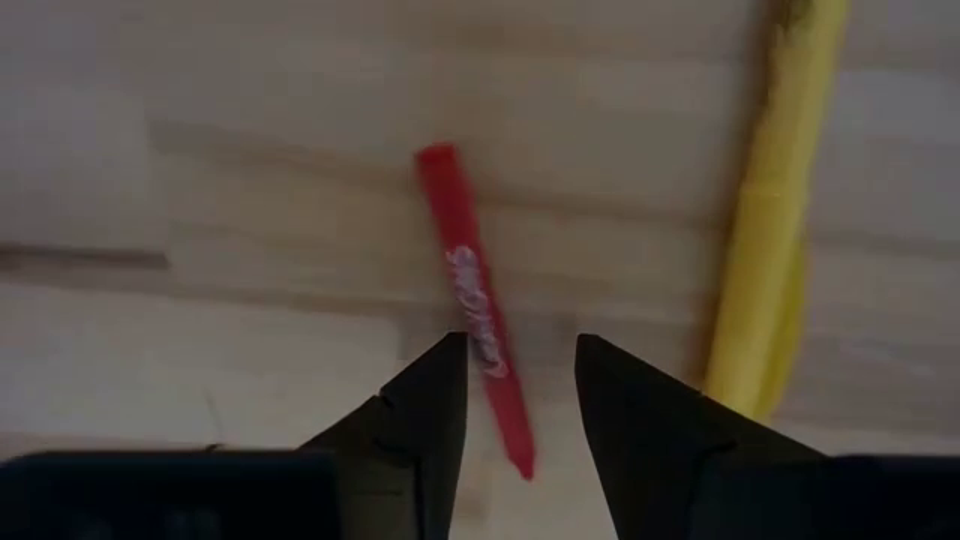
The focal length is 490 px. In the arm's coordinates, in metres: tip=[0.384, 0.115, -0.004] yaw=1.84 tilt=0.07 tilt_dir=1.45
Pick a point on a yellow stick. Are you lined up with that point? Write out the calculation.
Yellow stick: at (758, 321)
Going straight down, the gripper lands at: (523, 341)
Offset right in the picture ≈ 0.049 m
Offset up in the picture ≈ 0.010 m
Picture right, in the arm's axes = (cos(yaw), sin(yaw)) = (cos(1.84), sin(1.84)) = (-0.266, 0.964)
Picture up, in the arm's axes = (-sin(yaw), cos(yaw)) = (-0.964, -0.266)
Move = offset right * picture right + offset up * picture up = 0.049 * (-0.266, 0.964) + 0.010 * (-0.964, -0.266) = (-0.023, 0.045) m
New position = tip + move = (0.384, 0.115) + (-0.023, 0.045) = (0.361, 0.160) m
Length of the move = sqrt((-0.023)^2 + 0.045^2) = 0.051 m
Lined up (within 0.02 m)? 0.051 >= 0.02, so no
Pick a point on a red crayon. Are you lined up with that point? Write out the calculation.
Red crayon: at (444, 182)
Going straight down, the gripper lands at: (523, 341)
Offset right in the picture ≈ -0.017 m
Offset up in the picture ≈ 0.039 m
Picture right, in the arm's axes = (cos(yaw), sin(yaw)) = (cos(1.84), sin(1.84)) = (-0.266, 0.964)
Picture up, in the arm's axes = (-sin(yaw), cos(yaw)) = (-0.964, -0.266)
Move = offset right * picture right + offset up * picture up = -0.017 * (-0.266, 0.964) + 0.039 * (-0.964, -0.266) = (-0.033, -0.027) m
New position = tip + move = (0.384, 0.115) + (-0.033, -0.027) = (0.351, 0.088) m
Length of the move = sqrt((-0.033)^2 + (-0.027)^2) = 0.043 m
Lined up (within 0.02 m)? 0.043 >= 0.02, so no
